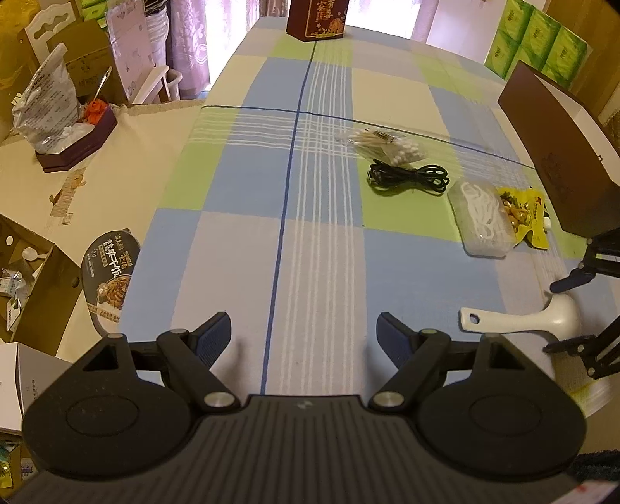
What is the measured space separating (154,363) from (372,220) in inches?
8.76

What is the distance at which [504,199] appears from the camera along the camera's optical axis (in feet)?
0.950

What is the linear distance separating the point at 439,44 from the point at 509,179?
4.393 ft

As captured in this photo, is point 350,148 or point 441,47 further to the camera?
point 441,47

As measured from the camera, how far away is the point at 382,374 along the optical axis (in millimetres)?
194

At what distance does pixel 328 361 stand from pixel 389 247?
4.48 inches

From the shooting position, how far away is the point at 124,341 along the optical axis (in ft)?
0.269

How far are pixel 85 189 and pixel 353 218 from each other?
700mm

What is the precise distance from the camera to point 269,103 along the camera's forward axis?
348 mm

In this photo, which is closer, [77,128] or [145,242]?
[145,242]

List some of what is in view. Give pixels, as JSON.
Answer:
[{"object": "long brown box", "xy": [557, 154]}]

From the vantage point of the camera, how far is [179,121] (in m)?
0.715

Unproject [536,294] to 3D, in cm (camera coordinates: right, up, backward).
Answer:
(25.4, -5.2, -24.0)

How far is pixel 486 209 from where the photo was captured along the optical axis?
0.840ft

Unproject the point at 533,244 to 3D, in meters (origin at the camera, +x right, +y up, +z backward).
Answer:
(0.274, 0.003, -0.268)

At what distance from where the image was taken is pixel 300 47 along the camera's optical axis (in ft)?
1.490

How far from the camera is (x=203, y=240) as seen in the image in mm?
236
